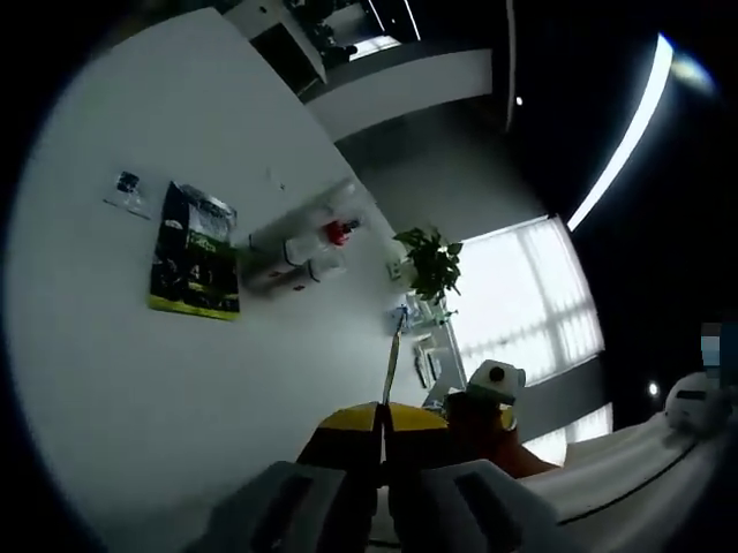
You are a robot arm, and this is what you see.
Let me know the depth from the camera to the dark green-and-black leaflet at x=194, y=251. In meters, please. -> 0.201
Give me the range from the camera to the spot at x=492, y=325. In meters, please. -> 2.303
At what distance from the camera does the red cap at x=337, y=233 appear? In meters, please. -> 0.290
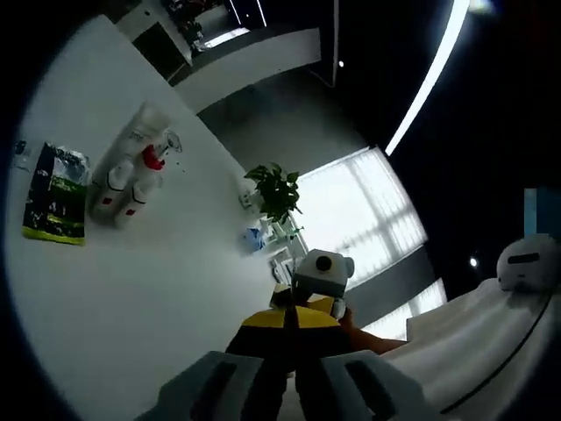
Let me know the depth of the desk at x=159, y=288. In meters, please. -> 0.249
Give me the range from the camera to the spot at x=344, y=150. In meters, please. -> 2.544
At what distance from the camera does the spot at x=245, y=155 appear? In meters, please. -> 2.671
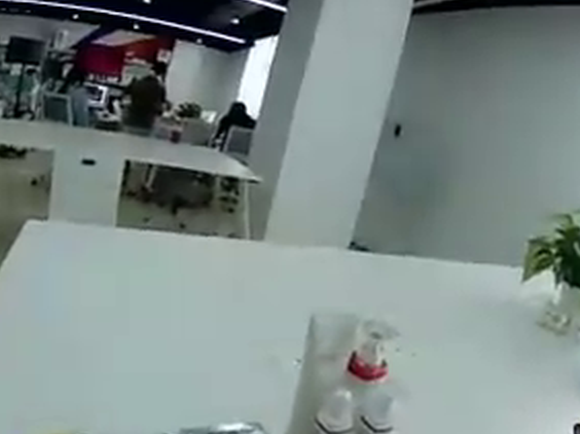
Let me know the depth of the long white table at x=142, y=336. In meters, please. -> 0.590
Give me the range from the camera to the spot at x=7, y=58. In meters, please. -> 4.190
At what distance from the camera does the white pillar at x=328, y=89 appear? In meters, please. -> 2.777
